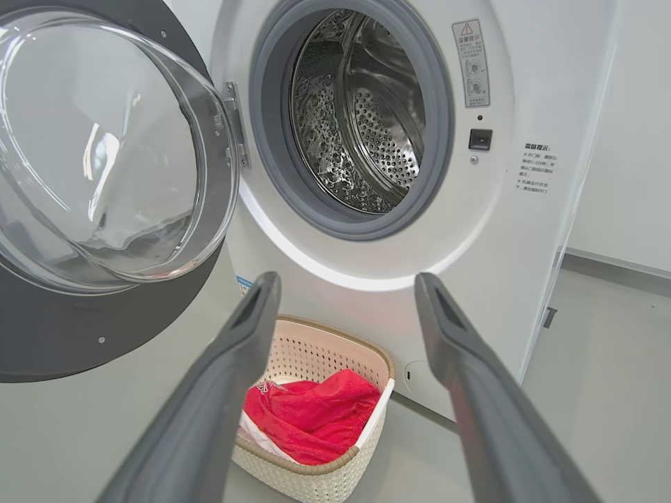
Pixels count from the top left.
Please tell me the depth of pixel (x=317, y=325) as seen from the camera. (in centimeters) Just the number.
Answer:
53.7
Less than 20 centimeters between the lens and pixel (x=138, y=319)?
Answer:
no
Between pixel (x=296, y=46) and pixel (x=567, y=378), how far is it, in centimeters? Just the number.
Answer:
68.5
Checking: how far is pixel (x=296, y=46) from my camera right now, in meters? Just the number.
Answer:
0.472
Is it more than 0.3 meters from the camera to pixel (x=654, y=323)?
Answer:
yes
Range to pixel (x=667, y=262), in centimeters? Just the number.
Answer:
71.6
